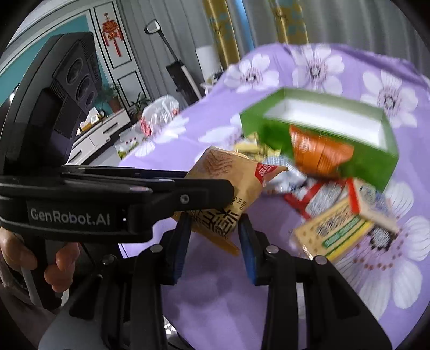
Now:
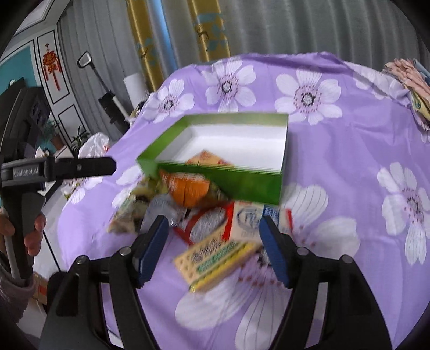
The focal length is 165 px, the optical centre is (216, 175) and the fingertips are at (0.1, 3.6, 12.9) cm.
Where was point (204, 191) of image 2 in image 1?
[347, 157]
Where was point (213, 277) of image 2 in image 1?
[337, 254]
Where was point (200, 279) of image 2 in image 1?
[326, 254]
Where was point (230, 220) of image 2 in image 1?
[354, 194]
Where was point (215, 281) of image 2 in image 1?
[337, 259]
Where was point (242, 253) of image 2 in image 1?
[362, 231]
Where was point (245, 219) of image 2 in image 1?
[365, 196]
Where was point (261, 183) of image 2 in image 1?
[376, 164]
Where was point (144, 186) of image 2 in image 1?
[252, 143]
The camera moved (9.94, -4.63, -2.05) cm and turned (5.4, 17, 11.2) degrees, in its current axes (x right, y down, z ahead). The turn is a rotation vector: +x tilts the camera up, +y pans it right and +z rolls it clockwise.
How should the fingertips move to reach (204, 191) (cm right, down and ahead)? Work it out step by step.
Same point in image 1: (347, 157)
Lens distortion: too large to triangulate
Depth ≈ 18.5 cm
Right of the camera = (x - centre x) · depth / focal length = (204 - 216) · 18.5 / 165 = -1.3 cm
Down from the camera = (y - centre y) · depth / focal length = (191 - 175) · 18.5 / 165 = 1.8 cm
Offset = (right, down, depth) - fingertips = (-1.3, 1.8, 18.5) - (0.1, 3.6, 12.9) = (-1.4, -1.8, 5.6) cm
Would closing now pinch that exact spot? no
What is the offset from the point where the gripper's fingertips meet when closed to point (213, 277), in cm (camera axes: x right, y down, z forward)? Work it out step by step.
Same point in image 1: (337, 254)
Lens distortion: too large to triangulate
Depth ≈ 16.1 cm
Right of the camera ≈ -0.3 cm
Down from the camera ≈ 11.4 cm
Offset = (right, down, depth) - fingertips = (-0.3, 11.4, 16.1) - (0.1, 3.6, 12.9) = (-0.4, 7.8, 3.2) cm
Would closing now pinch that exact spot? no
